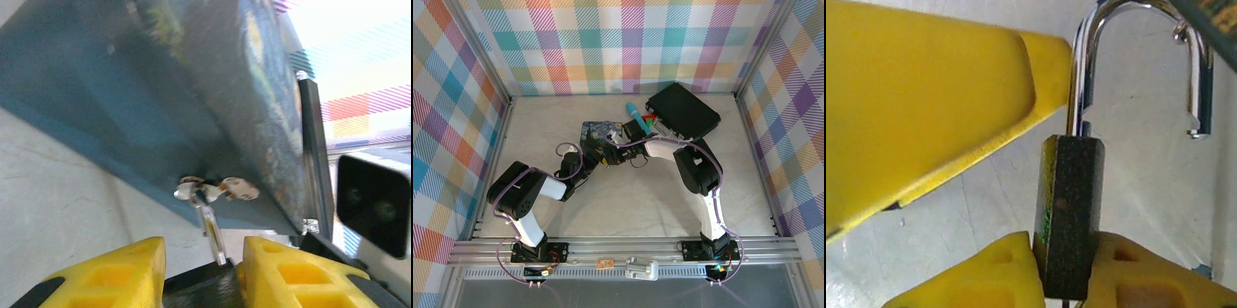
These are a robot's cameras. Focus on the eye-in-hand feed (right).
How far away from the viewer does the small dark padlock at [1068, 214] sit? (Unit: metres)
0.076 m
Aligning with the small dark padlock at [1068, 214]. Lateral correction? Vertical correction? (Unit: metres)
right 0.000 m, up 0.021 m
